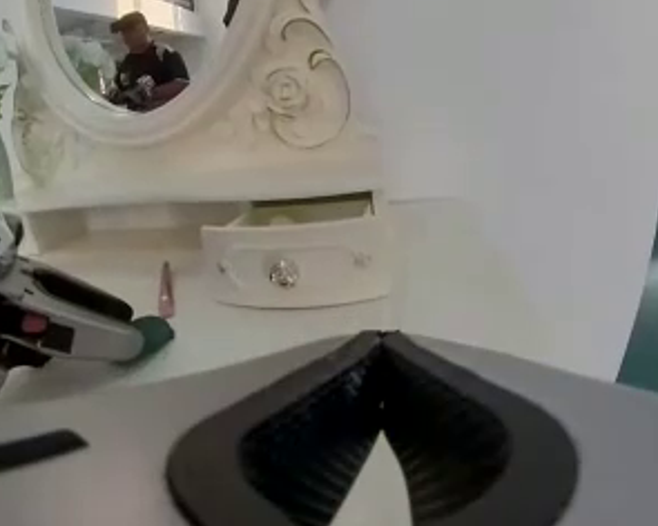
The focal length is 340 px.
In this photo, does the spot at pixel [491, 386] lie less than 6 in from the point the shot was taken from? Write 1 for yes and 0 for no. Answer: 1
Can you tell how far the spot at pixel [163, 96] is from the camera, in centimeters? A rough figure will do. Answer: 46 cm
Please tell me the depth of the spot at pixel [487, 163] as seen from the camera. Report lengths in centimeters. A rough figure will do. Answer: 46 cm
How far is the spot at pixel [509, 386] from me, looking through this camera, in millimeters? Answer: 76 mm
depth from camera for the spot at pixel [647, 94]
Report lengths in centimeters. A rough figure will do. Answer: 37 cm
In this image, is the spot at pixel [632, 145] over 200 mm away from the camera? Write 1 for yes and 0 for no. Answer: 1
